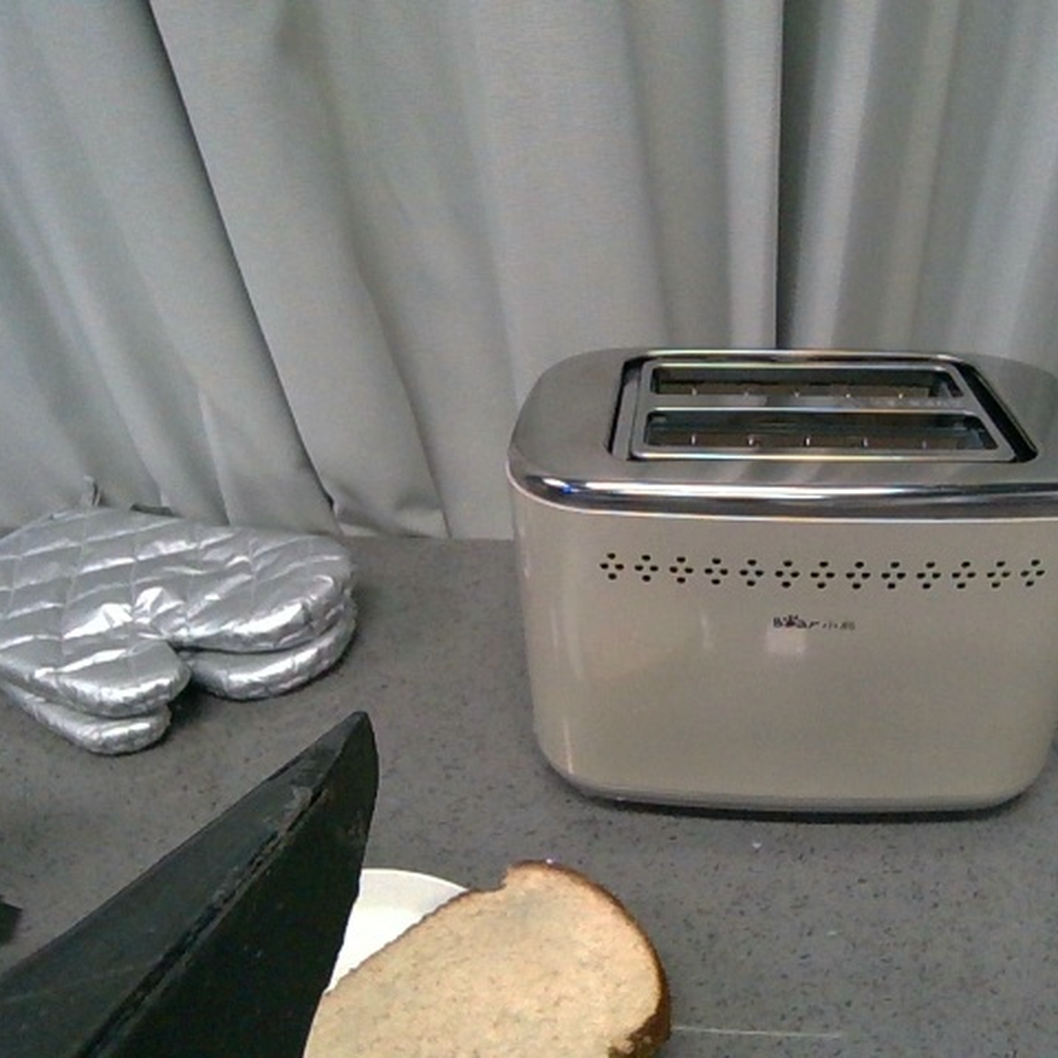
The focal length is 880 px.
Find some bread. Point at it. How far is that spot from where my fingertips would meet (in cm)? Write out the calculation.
Where the fingertips would meet: pixel (717, 737), depth ~ 10.0 cm
Bread: pixel (538, 968), depth ~ 32.0 cm
Forward = object depth - fingertip depth = 32.0 - 10.0 = 22.0 cm
Right of the fingertips ~ -4.8 cm
Down from the fingertips ~ 13.5 cm
Distance = sqrt(forward**2 + right**2 + down**2) = sqrt(22.0**2 + (-4.8)**2 + 13.5**2) = 26.3 cm
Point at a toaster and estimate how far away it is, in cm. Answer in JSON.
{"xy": [812, 571], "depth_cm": 33.6}
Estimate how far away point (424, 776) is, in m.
0.442
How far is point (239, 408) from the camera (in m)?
0.578
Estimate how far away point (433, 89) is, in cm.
49.9
